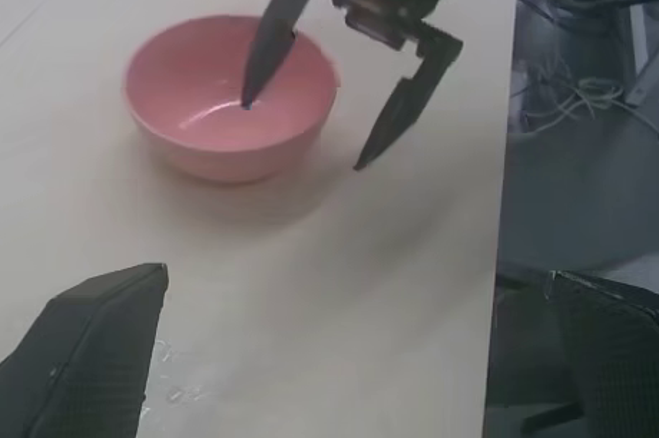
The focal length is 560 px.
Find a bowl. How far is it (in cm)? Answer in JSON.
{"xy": [182, 83], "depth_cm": 36.7}
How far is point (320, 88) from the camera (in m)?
0.355
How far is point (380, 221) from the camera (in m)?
0.349
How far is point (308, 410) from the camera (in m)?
0.278
